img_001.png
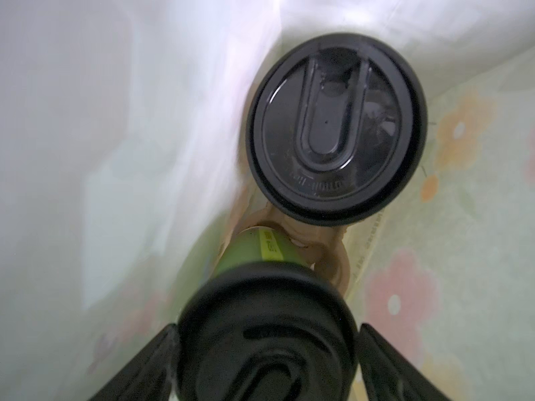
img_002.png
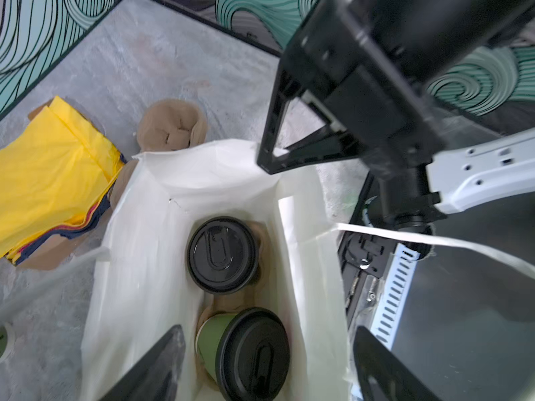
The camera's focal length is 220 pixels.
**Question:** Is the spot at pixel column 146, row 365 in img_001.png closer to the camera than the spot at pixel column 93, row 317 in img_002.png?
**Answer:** yes

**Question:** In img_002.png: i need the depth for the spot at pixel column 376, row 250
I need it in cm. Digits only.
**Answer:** 38.3

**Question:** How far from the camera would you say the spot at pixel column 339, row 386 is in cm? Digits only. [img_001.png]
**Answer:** 8.6

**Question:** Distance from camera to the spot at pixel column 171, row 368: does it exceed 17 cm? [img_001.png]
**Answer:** no

